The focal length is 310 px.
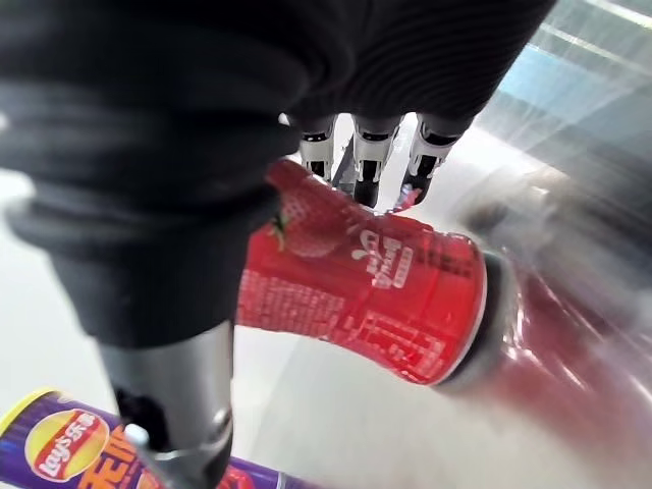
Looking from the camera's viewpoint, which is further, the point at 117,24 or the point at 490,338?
the point at 490,338

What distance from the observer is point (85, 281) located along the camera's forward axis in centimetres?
5.4

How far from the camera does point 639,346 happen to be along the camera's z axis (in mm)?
137

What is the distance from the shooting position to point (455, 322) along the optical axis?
159 mm

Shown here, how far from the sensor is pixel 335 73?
66 mm

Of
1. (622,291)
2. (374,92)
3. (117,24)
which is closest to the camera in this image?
(117,24)

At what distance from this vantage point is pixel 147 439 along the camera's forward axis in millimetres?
70

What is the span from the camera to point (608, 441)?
0.134m

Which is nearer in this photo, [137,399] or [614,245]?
[137,399]

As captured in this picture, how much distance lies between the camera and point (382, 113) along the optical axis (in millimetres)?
97

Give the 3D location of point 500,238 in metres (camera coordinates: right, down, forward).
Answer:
(0.122, -0.011, 0.205)

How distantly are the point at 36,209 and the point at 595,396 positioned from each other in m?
0.213

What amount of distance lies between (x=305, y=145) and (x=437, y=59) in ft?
0.266

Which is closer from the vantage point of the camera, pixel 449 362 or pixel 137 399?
pixel 137 399

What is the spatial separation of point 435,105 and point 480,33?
0.026 m

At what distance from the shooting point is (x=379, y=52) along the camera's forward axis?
72 mm

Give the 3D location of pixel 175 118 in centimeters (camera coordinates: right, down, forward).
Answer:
(-2.1, -2.0, 4.5)

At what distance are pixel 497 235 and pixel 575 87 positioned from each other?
100 mm

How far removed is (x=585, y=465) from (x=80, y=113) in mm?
214

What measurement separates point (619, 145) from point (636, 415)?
0.443ft

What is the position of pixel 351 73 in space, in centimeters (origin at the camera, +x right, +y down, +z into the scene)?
(0.8, -4.4, 7.4)

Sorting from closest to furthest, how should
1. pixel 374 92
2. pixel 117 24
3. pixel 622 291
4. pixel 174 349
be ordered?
pixel 117 24, pixel 174 349, pixel 374 92, pixel 622 291

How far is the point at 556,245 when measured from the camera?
17.7cm
